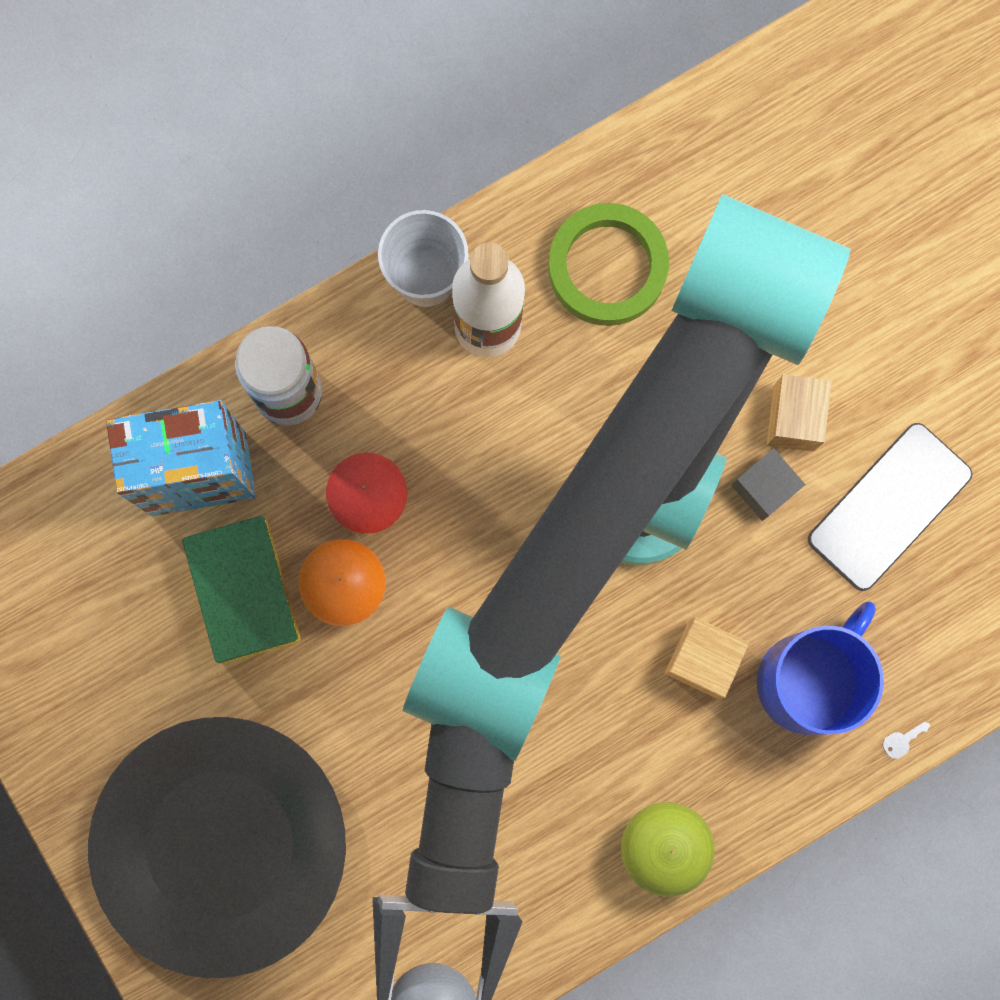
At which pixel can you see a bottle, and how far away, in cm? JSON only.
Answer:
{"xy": [488, 302], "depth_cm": 154.2}

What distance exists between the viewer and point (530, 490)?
169.5cm

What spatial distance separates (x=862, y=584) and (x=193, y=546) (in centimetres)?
58.5

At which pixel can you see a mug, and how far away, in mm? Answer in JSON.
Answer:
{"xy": [823, 677], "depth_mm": 1674}

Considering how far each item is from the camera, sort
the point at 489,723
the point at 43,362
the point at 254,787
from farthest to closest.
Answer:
the point at 43,362 > the point at 254,787 > the point at 489,723

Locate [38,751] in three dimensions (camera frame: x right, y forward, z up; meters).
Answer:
(-0.402, 1.662, -0.219)

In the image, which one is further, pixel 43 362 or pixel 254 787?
pixel 43 362

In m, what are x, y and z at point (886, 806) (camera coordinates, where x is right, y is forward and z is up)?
(0.522, 2.580, -0.414)

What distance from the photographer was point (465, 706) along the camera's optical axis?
1336 millimetres

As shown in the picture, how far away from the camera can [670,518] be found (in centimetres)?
149.9

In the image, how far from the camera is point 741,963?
2552 mm

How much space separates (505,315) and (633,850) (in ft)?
1.504

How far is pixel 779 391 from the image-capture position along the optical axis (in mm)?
1662

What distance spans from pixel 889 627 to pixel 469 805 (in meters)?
0.501

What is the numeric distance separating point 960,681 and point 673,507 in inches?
14.19

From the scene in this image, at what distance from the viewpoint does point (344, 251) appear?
2.665m

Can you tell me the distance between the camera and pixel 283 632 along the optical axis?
164.2 cm

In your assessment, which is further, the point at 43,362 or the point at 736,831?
the point at 43,362

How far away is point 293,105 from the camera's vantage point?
2690 mm
